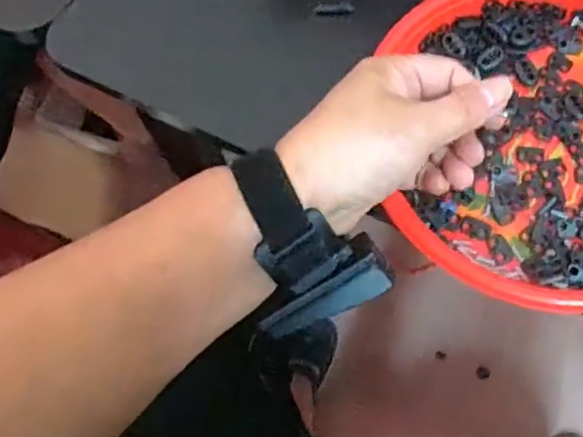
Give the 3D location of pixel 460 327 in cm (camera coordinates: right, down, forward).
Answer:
(28.8, 18.4, 104.6)

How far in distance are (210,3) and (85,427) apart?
315 mm

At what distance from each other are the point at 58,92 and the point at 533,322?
0.79m

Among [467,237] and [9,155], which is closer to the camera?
[467,237]

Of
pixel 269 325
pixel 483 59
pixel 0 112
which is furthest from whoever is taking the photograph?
pixel 0 112

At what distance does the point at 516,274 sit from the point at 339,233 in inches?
4.98

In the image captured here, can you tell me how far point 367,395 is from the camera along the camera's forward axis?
1.07 meters

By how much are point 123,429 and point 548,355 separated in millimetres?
868

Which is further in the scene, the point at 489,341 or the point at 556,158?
the point at 489,341

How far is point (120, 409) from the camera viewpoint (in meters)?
0.30

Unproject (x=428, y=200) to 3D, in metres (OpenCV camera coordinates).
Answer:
(0.087, -0.011, 0.387)

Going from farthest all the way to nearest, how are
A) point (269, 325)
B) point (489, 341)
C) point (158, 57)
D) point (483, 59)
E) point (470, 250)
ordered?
point (489, 341), point (158, 57), point (483, 59), point (470, 250), point (269, 325)

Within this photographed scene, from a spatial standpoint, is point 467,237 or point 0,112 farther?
point 0,112

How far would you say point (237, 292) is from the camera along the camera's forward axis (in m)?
0.30

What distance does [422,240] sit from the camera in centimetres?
35.8

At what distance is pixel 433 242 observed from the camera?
1.172ft

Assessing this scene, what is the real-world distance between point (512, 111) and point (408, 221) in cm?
11.5

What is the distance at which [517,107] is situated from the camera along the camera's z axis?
40.1 cm

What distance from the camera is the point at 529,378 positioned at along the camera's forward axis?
100.4 cm

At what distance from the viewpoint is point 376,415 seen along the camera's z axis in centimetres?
106.7

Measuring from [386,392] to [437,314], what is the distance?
157 mm

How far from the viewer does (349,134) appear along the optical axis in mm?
284

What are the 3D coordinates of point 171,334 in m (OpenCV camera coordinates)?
(-0.051, 0.051, 0.295)
